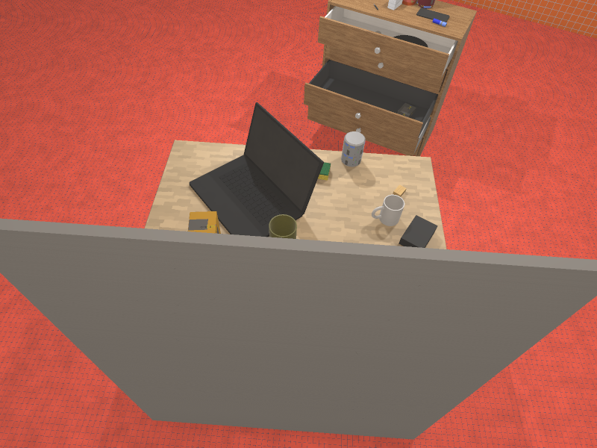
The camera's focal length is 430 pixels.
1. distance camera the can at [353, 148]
4.9 feet.
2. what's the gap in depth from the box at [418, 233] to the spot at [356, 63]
3.0 feet.
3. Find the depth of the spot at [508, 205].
7.6 feet.
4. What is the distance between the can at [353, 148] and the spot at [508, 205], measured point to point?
4.2 feet.
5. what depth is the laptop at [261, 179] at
4.9 feet.
